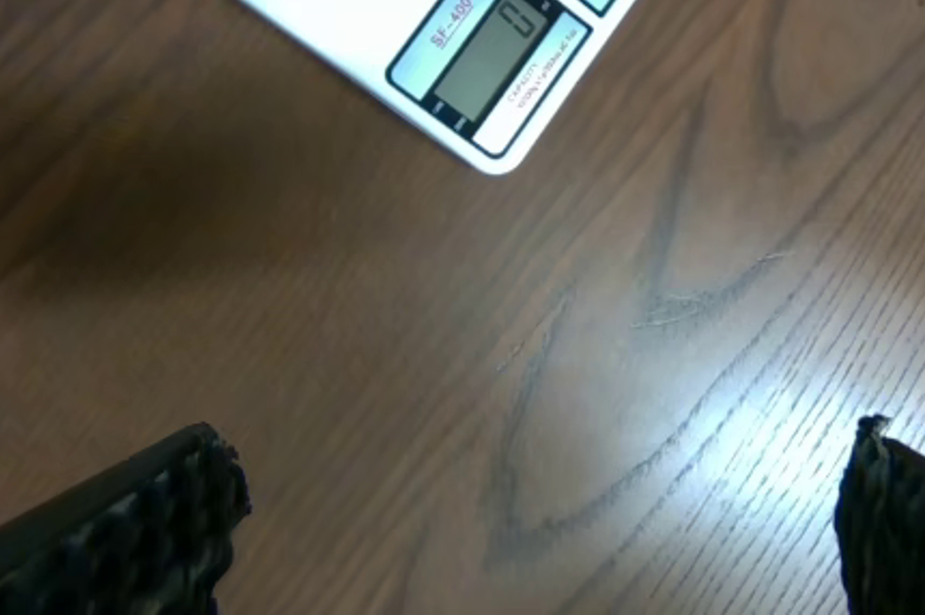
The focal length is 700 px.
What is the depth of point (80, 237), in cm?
26.8
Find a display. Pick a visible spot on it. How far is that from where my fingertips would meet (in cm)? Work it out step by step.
Where the fingertips would meet: at (540, 475), depth ≈ 9.5 cm
Display: at (510, 31), depth ≈ 27.6 cm
Forward = object depth - fingertip depth = 27.6 - 9.5 = 18.1 cm
Right of the fingertips ≈ -1.4 cm
Down from the fingertips ≈ -11.2 cm
Distance = √(forward² + right² + down²) = √(18.1² + (-1.4)² + (-11.2)²) = 21.3 cm
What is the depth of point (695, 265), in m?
0.301
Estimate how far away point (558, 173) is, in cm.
29.5
